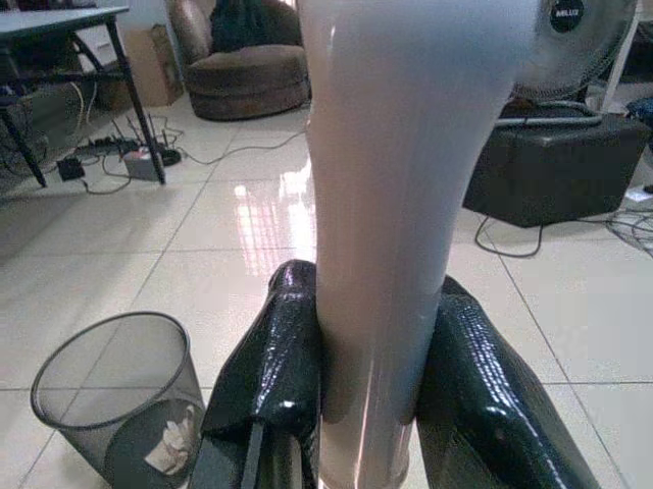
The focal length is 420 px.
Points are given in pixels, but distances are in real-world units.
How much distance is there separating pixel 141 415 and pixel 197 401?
11.0 centimetres

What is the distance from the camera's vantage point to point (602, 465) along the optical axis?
0.702 m

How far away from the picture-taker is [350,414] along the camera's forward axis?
7.3cm

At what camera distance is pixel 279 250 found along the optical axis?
4.083 ft

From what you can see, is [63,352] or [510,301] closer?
[63,352]

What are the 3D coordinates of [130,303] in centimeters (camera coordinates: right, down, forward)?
(-51.8, 15.0, 108.7)

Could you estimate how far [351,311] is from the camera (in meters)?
0.062

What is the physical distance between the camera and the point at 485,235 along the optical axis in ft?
4.094

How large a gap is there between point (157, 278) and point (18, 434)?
0.469 m

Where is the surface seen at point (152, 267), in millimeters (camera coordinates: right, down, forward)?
(-511, 63, 1211)

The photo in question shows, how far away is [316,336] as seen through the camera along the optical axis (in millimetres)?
66

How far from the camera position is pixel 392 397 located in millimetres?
72

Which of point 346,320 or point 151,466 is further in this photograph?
point 151,466

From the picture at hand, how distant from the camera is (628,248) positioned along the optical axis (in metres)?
1.162

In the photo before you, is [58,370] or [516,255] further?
[516,255]

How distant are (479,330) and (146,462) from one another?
2.400 ft

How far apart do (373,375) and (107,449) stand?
68.6 centimetres

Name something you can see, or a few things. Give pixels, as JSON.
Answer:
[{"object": "pale broom handle", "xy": [393, 205]}]
